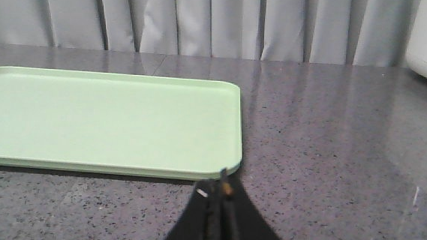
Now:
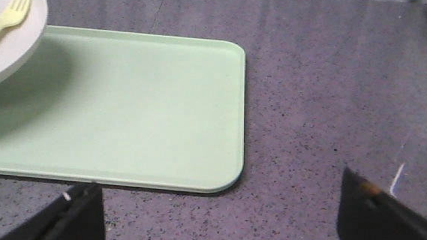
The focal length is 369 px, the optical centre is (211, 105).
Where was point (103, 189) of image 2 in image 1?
[96, 179]
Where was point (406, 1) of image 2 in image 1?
[387, 65]
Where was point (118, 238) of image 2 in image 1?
[110, 215]
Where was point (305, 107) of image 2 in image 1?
[301, 127]
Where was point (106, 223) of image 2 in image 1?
[98, 203]
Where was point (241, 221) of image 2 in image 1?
hidden
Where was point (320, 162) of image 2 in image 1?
[320, 164]
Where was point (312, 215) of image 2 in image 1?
[317, 201]
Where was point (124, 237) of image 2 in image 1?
[116, 214]
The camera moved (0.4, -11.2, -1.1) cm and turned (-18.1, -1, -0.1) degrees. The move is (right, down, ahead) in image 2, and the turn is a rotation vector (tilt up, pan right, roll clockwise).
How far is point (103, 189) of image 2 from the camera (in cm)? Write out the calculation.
Same point in image 1: (96, 179)
Lens distortion: small
Corrected for the turn = (96, 179) rotated by (18.1, 1, 0.1) degrees = (104, 61)
Shift in y = 61 - 189 = -128 px
Pixels from centre = 61 - 105 = -44 px
Depth = (focal length * move down - pixels from centre * move ahead) / shift = (369 * (-11.2) - (-44) * (-1.1)) / (-128) = (-4132.8 - 48.4) / (-128) = -4181.2 / (-128) = 32.7 cm
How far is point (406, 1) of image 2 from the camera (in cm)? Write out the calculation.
Same point in image 1: (387, 65)
Lens distortion: small
Corrected for the turn = (387, 65) rotated by (18.1, 1, 0.1) degrees = (412, -62)
Shift in y = -62 - 1 = -63 px
Pixels from centre = -62 - 105 = -167 px
Depth = (focal length * move down - pixels from centre * move ahead) / shift = (369 * (-11.2) - (-167) * (-1.1)) / (-63) = (-4132.8 - 183.7) / (-63) = -4316.5 / (-63) = 68.5 cm
